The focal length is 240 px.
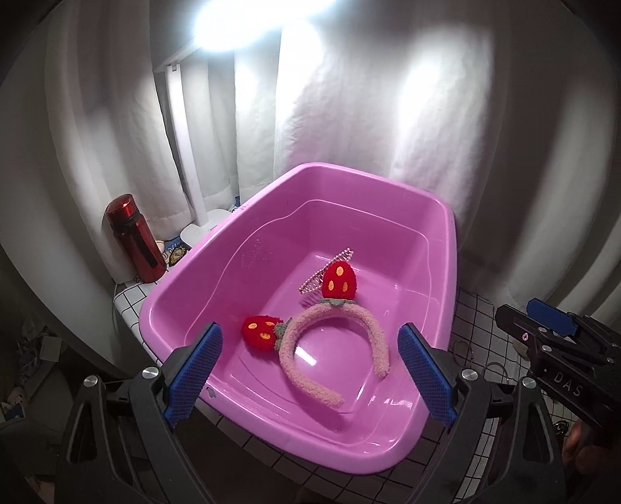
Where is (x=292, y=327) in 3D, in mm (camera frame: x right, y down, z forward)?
(-27, 98, 333)

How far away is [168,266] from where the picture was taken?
1.501 ft

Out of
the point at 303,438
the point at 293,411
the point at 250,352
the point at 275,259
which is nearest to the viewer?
the point at 303,438

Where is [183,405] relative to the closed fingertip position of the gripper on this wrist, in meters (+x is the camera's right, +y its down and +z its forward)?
(-0.046, 0.018, -0.065)

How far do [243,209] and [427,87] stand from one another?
290 mm

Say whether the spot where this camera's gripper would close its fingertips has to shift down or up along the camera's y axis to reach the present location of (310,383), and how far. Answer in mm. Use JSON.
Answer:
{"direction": "down", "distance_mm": 127}

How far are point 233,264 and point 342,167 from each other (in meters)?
0.225

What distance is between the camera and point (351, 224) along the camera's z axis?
1.339 feet

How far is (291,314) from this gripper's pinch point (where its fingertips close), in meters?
0.263

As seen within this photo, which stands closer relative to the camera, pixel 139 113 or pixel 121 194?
pixel 139 113

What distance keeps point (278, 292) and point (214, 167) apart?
32.5 centimetres

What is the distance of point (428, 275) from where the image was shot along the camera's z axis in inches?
10.97

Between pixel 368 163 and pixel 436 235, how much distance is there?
0.188 metres

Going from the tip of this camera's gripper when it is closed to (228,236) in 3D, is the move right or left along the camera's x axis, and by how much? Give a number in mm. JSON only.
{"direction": "left", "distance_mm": 94}

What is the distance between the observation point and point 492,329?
0.355m

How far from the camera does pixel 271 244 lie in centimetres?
35.1

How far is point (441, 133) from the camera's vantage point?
0.806ft

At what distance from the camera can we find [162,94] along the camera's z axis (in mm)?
294

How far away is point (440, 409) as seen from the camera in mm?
63

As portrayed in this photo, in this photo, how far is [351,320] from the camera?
37.4 cm

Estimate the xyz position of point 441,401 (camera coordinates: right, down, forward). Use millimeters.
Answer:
(46, 50, 64)

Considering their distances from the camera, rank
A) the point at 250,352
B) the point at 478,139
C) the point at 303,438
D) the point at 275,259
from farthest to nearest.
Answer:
the point at 275,259 → the point at 250,352 → the point at 478,139 → the point at 303,438

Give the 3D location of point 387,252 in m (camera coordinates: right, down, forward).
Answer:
(0.133, -0.012, 0.403)

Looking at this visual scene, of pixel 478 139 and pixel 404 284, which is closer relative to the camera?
pixel 478 139

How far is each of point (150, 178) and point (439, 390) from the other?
540mm

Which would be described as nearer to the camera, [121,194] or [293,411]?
[293,411]

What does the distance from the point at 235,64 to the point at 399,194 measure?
1.256 feet
